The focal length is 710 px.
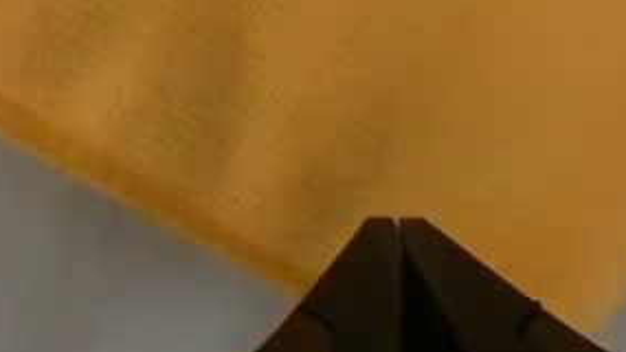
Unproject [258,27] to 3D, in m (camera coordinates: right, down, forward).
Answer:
(-0.007, -0.020, 0.093)

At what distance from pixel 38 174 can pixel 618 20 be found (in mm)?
86

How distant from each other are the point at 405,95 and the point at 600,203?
3.7 cm

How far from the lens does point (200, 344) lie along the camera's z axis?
0.107 m

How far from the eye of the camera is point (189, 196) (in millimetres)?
97

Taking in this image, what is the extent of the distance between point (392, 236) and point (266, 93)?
26 mm

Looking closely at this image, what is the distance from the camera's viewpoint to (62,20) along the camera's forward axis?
3.54 inches

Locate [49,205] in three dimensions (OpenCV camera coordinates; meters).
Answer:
(-0.035, 0.004, 0.096)

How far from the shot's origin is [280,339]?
2.67 inches

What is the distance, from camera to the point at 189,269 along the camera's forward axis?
0.336ft

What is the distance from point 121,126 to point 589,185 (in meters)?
0.070

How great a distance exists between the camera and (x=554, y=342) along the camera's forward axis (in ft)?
0.220

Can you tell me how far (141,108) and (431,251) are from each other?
1.64 inches

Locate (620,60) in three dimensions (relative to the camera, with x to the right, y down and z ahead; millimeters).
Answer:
(47, -18, 106)

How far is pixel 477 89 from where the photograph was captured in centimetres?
10.1

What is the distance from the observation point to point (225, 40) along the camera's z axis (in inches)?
3.65

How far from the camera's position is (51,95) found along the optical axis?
92 millimetres
